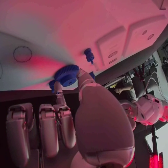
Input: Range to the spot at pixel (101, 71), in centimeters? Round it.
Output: 26 centimeters
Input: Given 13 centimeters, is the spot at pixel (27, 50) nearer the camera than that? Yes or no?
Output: yes
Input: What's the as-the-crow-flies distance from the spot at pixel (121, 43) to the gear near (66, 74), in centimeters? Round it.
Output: 13 centimeters
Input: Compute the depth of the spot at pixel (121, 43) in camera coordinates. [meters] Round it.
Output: 0.12 meters
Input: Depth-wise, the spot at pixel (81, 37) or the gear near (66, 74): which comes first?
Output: the spot at pixel (81, 37)
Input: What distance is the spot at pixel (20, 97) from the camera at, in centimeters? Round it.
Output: 14 centimeters
